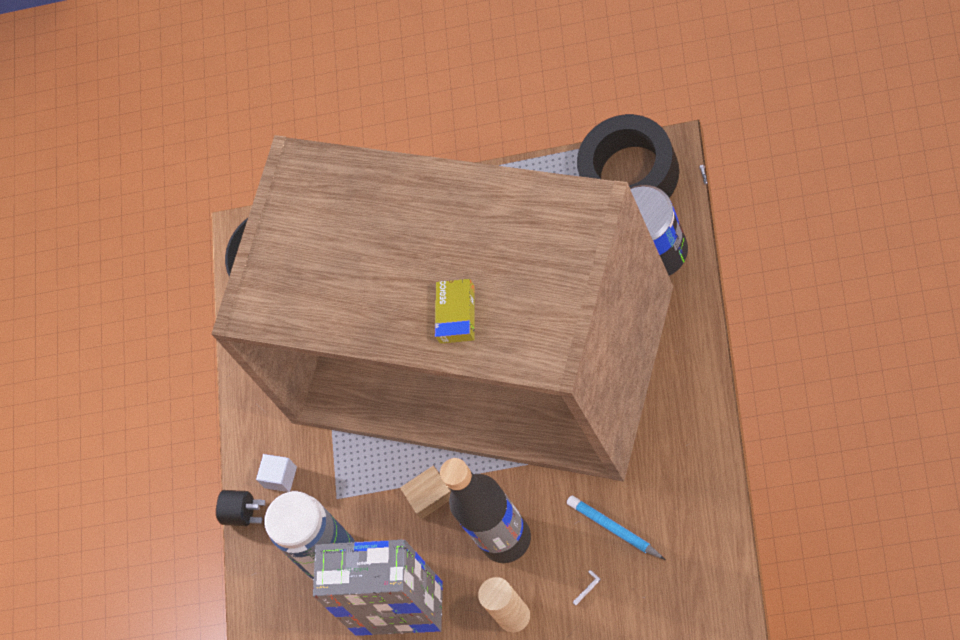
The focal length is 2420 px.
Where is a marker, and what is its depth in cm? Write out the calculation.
Location: (613, 526)
Edge pixels: (569, 499), (665, 559)
Apparent size = sqrt((665 - 569)^2 + (559 - 499)^2) = 113 px
Real size ≈ 13.2 cm
Distance from the camera = focal length * real size / apparent size = 2420 * 13.2 / 113 = 282.7 cm
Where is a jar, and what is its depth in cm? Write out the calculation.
Location: (302, 528)
Edge pixels: (282, 551), (325, 509)
Apparent size = sqrt((325 - 282)^2 + (551 - 509)^2) = 60 px
Real size ≈ 6.7 cm
Distance from the camera = focal length * real size / apparent size = 2420 * 6.7 / 60 = 270.2 cm
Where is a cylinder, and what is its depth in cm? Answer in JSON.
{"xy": [504, 604], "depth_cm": 264.2}
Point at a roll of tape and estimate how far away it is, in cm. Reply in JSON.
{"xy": [627, 137], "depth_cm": 290.2}
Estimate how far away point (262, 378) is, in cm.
275.7
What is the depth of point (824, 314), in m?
3.61
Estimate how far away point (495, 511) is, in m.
2.63
